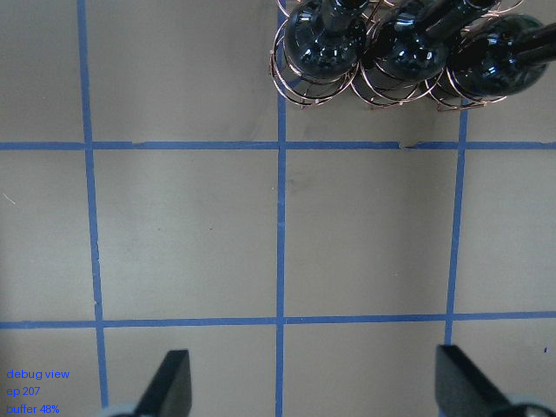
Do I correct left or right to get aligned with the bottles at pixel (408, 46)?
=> For the bottles at pixel (408, 46), it's right.
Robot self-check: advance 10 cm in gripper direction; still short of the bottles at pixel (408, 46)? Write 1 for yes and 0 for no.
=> 1
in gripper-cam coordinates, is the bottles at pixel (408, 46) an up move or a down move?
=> Up, in the camera frame.
